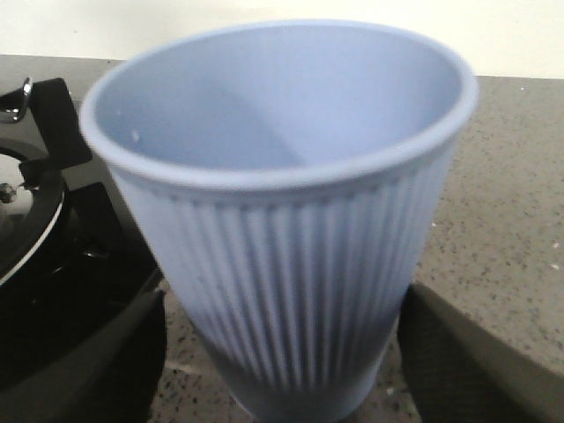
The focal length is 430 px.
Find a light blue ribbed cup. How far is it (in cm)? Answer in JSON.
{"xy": [277, 153], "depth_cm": 14.0}
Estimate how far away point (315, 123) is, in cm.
13.5
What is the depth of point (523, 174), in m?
0.244
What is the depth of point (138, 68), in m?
0.103
